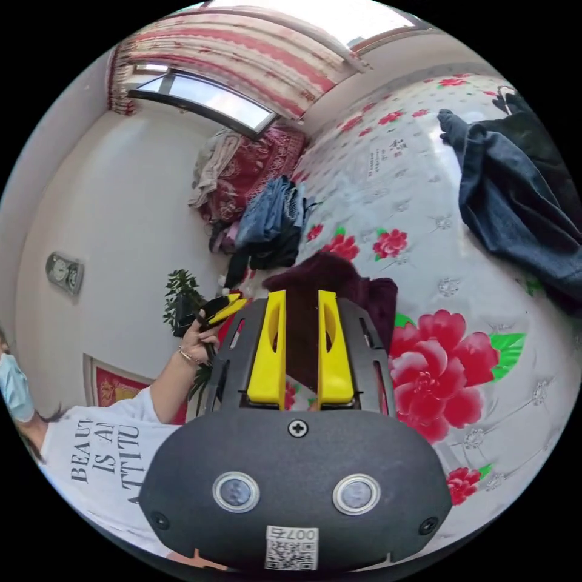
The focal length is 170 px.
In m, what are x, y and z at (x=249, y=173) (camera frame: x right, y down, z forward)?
(-0.322, -0.923, 1.075)

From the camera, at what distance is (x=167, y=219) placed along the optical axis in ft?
3.91

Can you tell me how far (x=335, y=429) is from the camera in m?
0.04

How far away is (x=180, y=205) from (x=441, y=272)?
71.16 inches

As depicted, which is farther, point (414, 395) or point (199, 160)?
point (199, 160)

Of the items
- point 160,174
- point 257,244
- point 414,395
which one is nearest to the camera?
point 414,395

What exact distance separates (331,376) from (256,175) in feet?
4.70

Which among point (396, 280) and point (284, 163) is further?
point (284, 163)

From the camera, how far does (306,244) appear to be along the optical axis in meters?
0.61

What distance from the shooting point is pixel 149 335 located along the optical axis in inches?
45.38

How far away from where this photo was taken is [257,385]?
63 mm

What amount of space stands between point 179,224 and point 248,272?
91.8 cm

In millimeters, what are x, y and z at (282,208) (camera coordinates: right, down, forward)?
(-36, -343, 617)

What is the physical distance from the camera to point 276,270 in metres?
0.72

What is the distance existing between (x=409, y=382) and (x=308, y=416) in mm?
256

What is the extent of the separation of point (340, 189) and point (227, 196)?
0.82 m

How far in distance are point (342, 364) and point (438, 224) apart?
1.180 feet

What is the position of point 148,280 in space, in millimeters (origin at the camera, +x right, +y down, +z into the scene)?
(-1231, -132, 1155)

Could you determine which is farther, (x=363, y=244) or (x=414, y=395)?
(x=363, y=244)

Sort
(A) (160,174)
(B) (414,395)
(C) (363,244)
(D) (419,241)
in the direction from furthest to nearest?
1. (A) (160,174)
2. (C) (363,244)
3. (D) (419,241)
4. (B) (414,395)

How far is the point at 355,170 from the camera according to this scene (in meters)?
0.53

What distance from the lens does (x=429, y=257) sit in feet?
0.81

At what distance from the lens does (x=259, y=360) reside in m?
0.07
